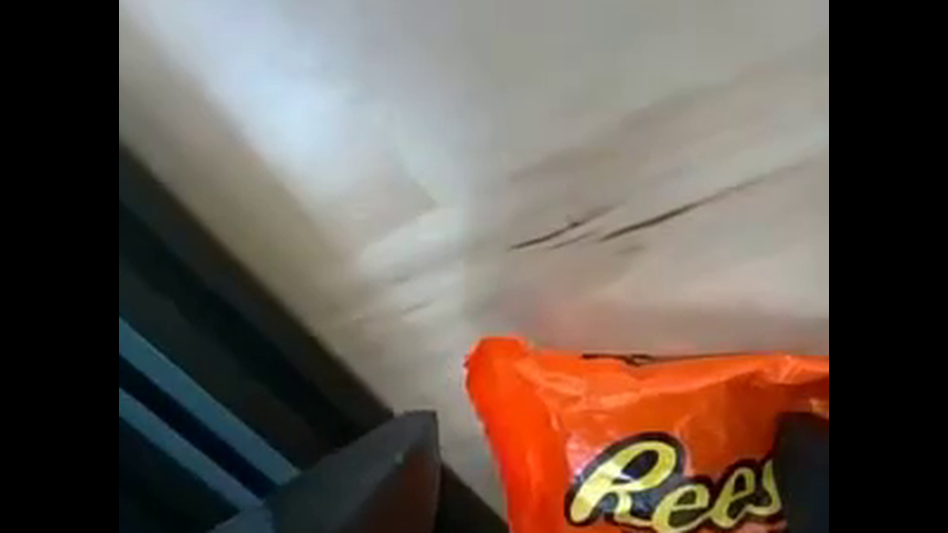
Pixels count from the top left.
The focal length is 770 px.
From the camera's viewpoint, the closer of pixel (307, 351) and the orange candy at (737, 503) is the orange candy at (737, 503).
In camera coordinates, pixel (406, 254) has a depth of 10.8 cm.
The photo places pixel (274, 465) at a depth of 11.5 cm.
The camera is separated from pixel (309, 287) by 11.6 cm.
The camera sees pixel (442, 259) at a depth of 10.7 cm.
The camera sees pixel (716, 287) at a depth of 9.8 cm.
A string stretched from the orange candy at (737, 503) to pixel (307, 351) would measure 6.8 cm.
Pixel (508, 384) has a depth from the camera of 9.8 cm.
